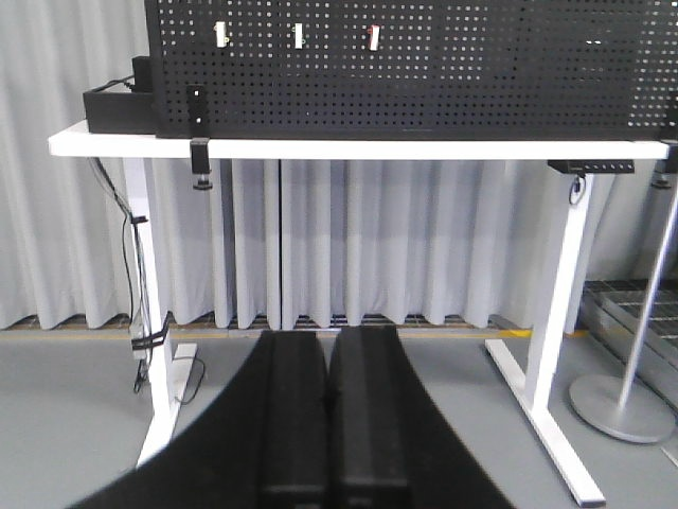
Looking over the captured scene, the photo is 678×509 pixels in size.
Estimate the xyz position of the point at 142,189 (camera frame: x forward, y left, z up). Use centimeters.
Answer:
(118.5, 41.9, 9.9)

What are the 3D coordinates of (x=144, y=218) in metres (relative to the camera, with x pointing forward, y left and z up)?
(1.210, 0.423, 0.032)

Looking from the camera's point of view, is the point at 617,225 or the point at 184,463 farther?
the point at 617,225

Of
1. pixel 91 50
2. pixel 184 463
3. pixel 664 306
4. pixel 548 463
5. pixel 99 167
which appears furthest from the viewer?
pixel 664 306

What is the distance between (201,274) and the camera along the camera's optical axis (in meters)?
1.832

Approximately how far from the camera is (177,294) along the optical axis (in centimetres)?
181.5

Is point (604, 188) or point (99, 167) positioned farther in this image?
point (604, 188)

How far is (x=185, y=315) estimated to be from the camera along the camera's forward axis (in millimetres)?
1851

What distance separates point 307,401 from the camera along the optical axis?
91mm

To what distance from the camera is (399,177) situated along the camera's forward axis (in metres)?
1.705

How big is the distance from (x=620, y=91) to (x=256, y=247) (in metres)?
1.153

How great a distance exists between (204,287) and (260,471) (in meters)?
1.845

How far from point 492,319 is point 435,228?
44.7 centimetres

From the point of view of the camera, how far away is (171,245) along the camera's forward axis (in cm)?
174.6

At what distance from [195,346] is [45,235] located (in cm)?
62.2

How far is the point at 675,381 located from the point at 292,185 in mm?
1253

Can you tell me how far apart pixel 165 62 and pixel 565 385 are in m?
1.495

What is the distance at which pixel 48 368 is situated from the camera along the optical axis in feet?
5.457

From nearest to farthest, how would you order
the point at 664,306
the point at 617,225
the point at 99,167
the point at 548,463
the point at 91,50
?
the point at 99,167
the point at 548,463
the point at 91,50
the point at 664,306
the point at 617,225

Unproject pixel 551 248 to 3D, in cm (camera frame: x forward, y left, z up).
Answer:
(135.0, -57.4, -4.0)

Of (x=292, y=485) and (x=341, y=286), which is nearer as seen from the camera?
(x=292, y=485)

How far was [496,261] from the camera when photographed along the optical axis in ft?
6.077

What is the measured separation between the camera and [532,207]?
5.891 feet
